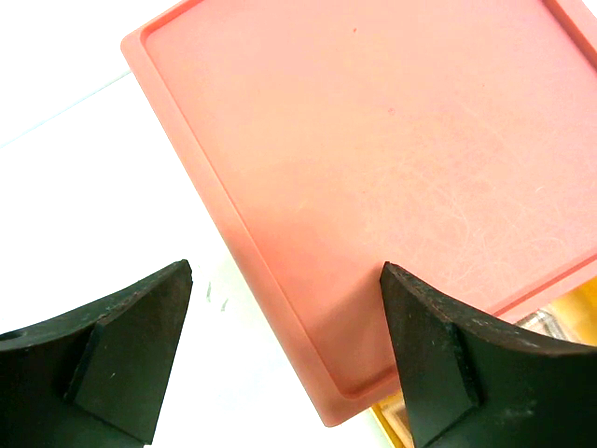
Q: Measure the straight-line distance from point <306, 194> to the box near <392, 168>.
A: around 3.8 centimetres
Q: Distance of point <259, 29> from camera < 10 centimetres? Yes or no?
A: no
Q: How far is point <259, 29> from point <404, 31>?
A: around 6.6 centimetres
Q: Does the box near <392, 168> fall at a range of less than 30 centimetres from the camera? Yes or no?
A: yes
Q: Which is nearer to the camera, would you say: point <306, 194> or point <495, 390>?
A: point <495, 390>
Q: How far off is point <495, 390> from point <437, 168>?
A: around 10.7 centimetres
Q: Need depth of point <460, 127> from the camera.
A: around 15.5 centimetres
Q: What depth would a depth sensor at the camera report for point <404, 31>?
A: around 16.1 centimetres
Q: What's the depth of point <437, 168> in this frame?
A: around 15.4 centimetres
